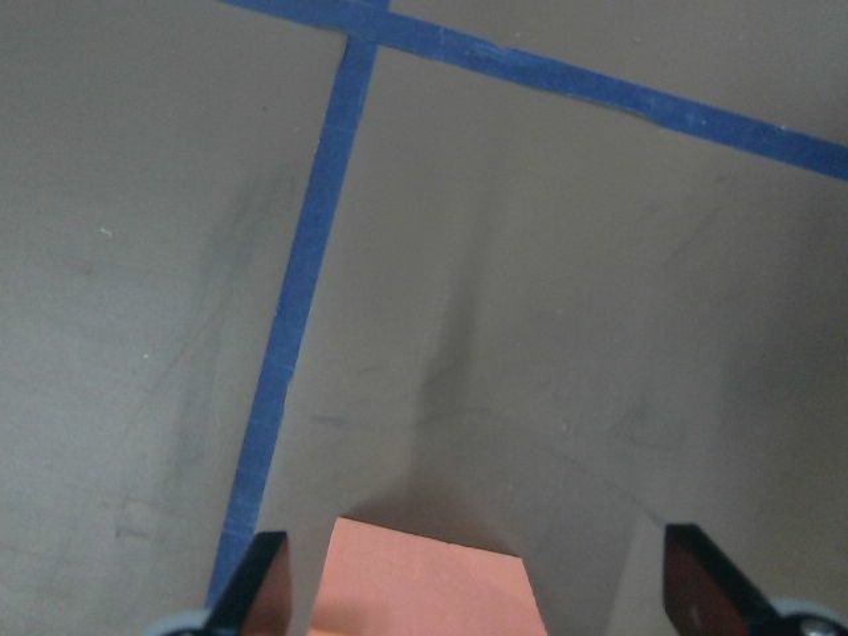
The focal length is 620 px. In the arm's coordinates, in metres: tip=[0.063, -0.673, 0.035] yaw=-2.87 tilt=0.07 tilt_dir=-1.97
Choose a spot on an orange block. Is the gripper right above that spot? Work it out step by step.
Orange block: at (390, 583)
Spot straight below the gripper: (460, 494)
Offset right in the image ≈ -0.021 m
Offset up in the image ≈ -0.013 m
Image right, in the arm's axes = (cos(yaw), sin(yaw)) = (cos(-2.87), sin(-2.87)) = (-0.963, -0.268)
Image up, in the arm's axes = (-sin(yaw), cos(yaw)) = (0.268, -0.963)
Move = offset right * image right + offset up * image up = -0.021 * (-0.963, -0.268) + (-0.013) * (0.268, -0.963) = (0.017, 0.018) m
Target = tip + move = (0.063, -0.673) + (0.017, 0.018) = (0.080, -0.655) m
Distance to move = sqrt(0.017^2 + 0.018^2) = 0.025 m
Lined up (within 0.02 m)? 0.025 >= 0.02, so no
